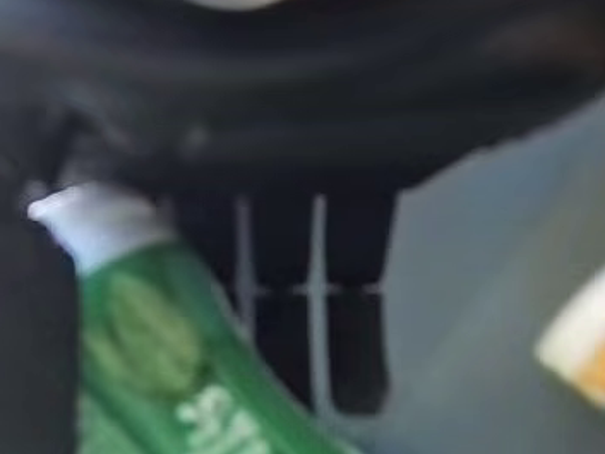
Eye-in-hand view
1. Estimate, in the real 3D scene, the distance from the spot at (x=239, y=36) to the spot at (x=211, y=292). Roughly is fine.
4 cm.
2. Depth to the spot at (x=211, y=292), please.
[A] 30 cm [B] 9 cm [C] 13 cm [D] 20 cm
[B]
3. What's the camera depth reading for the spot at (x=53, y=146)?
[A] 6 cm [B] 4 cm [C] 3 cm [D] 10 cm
[A]
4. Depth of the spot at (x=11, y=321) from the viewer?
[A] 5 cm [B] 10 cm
[A]
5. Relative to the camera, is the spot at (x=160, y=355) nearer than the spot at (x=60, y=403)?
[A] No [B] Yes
[A]
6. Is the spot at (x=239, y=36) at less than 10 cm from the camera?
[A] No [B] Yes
[B]
